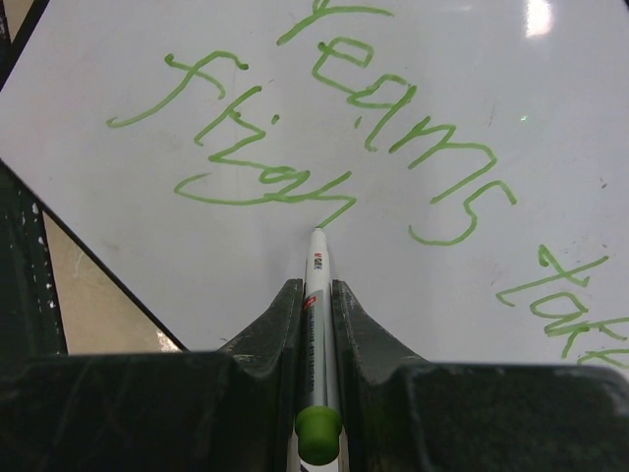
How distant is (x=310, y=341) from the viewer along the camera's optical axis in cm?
9.8

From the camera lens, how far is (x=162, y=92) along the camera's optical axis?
7.26 inches

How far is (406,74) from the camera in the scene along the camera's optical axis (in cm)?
15.5

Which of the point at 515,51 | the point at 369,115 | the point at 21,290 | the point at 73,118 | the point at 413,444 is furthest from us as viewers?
the point at 21,290

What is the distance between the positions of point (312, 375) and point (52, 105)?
21.0cm

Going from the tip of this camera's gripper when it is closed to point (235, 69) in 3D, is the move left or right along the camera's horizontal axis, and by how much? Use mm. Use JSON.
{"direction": "left", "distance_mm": 37}

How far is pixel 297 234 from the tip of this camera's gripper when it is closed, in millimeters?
58

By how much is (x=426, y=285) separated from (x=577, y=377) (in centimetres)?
16.6

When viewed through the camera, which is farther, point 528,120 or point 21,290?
point 21,290

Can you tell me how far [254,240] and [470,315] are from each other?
0.120 m

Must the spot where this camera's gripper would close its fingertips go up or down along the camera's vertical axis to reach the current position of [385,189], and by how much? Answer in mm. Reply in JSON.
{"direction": "up", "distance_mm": 42}

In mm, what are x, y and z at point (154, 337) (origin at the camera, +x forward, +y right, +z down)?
(296, -129, 73)

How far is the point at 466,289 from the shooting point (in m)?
0.193

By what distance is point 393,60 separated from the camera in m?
0.154

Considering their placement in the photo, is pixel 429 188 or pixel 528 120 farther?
pixel 429 188

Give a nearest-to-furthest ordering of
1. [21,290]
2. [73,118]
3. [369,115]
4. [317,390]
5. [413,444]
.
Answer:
[413,444] → [317,390] → [369,115] → [73,118] → [21,290]

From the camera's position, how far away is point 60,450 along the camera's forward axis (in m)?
0.030

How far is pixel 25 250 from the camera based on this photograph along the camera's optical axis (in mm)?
279

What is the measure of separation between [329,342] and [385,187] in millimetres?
98

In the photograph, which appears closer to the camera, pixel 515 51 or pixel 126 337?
pixel 515 51

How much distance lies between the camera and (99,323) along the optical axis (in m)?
0.289

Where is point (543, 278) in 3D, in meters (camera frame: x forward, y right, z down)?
(0.181, 0.104, 0.017)

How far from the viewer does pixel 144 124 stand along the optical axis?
0.639 feet

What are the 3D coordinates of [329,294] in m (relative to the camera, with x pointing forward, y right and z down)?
(0.126, 0.002, 0.017)

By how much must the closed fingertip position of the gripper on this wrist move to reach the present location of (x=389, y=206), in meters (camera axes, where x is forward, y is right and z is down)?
(0.033, 0.033, -0.035)

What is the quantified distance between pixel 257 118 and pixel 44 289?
0.726 ft

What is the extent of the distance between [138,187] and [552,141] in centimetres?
20.3
